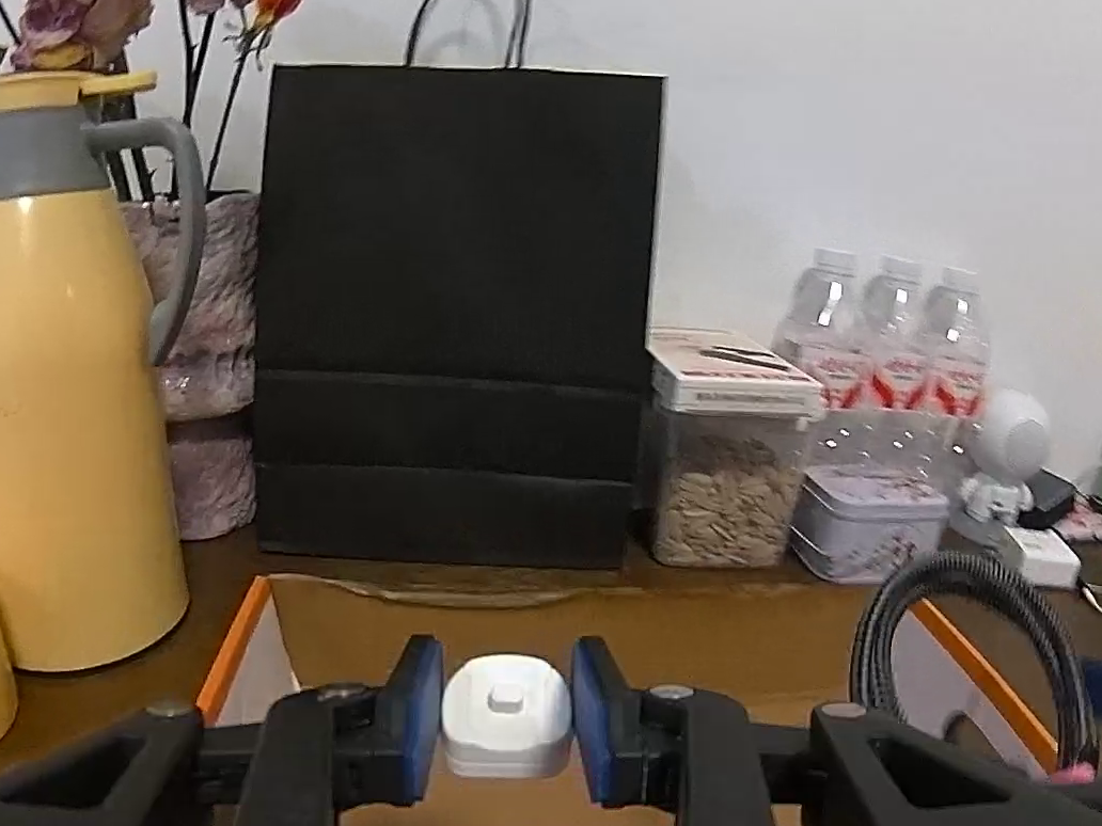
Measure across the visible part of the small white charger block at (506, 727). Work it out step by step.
Real span ≈ 2.1 cm
Edges: (506, 654), (506, 779)
Span in pixels = 779 - 654 = 125 px
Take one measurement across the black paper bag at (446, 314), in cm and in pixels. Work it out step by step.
Real span ≈ 25.1 cm
Edges: (255, 305), (648, 324)
Span in pixels = √((648 - 255)² + (324 - 305)²) = 393 px
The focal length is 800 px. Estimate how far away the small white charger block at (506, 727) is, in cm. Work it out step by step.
Depth = focal length · real span / span in pixels = 800 · 2.1 / 125 = 13.4 cm
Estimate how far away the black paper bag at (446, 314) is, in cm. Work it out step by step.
Depth = focal length · real span / span in pixels = 800 · 25.1 / 393 = 51.1 cm
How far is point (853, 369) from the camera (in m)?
0.57
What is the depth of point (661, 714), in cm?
10.7
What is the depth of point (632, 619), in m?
0.38
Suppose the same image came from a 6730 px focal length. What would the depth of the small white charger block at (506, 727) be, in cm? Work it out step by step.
Depth = focal length · real span / span in pixels = 6730 · 2.1 / 125 = 113.1 cm
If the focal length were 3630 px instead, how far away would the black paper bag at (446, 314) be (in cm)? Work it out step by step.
Depth = focal length · real span / span in pixels = 3630 · 25.1 / 393 = 231.8 cm
